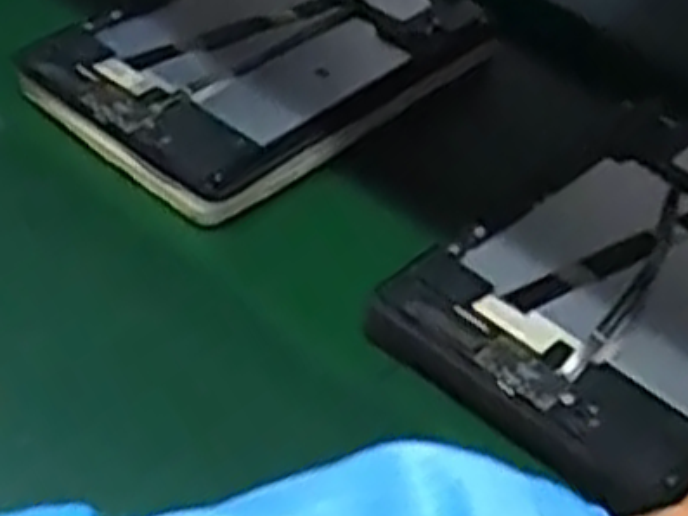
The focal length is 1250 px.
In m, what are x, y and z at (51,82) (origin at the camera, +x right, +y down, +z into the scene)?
(-0.152, -0.091, 0.636)

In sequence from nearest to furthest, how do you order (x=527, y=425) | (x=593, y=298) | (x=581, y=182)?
(x=527, y=425)
(x=593, y=298)
(x=581, y=182)

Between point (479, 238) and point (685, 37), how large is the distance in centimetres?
116.7

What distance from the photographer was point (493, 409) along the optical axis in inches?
20.68

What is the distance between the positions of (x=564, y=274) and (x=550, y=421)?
9.0 centimetres

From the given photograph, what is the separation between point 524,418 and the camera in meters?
0.520

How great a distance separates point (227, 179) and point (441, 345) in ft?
0.449

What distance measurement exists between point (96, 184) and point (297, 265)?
117 millimetres

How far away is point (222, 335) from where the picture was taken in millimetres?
663

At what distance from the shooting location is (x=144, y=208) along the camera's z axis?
2.202ft

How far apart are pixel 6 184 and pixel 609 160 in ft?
1.045

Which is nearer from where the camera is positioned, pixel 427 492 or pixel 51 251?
pixel 427 492

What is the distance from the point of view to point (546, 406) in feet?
1.707

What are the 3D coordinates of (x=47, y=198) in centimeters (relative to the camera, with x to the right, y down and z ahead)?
(-16.0, -3.2, 66.4)

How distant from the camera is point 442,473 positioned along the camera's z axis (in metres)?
0.356

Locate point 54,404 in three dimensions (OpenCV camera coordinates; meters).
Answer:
(-0.153, 0.077, 0.654)

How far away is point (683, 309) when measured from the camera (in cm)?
59.0

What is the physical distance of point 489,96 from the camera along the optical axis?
2.521 ft

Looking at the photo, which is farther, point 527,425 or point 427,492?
point 527,425

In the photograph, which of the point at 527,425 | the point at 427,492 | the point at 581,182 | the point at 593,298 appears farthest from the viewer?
the point at 581,182

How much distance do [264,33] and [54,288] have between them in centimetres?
18.6

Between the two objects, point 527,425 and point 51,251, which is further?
point 51,251

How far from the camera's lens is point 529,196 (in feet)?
2.068
